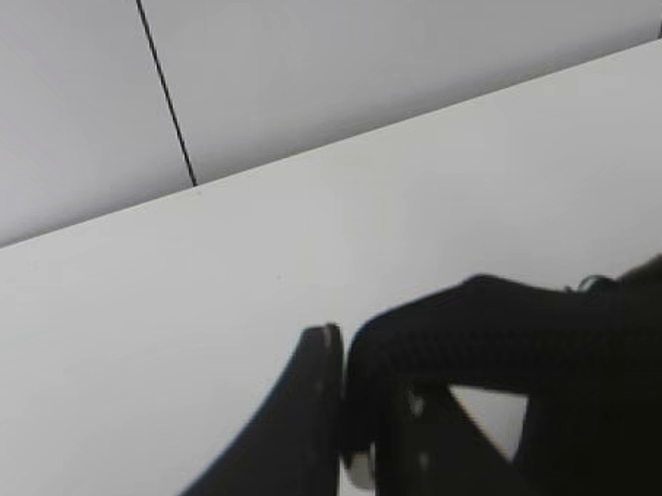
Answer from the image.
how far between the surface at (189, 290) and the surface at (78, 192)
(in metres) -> 0.149 metres
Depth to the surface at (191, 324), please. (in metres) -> 0.383 metres
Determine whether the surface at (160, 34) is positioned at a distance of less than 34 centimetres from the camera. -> nope
